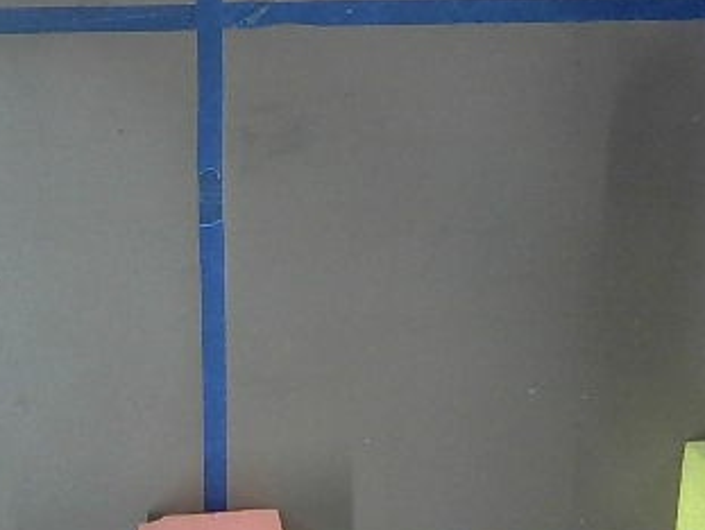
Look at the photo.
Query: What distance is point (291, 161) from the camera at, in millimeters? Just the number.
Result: 429
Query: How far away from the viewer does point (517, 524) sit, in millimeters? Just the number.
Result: 487
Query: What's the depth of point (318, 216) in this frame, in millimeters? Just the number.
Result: 437
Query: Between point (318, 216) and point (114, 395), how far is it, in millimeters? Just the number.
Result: 116
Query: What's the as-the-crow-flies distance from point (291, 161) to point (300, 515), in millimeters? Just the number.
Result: 159
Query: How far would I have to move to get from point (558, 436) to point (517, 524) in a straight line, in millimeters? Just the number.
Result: 45
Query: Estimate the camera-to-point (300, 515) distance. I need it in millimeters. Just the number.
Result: 471
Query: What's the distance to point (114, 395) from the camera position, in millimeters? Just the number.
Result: 444
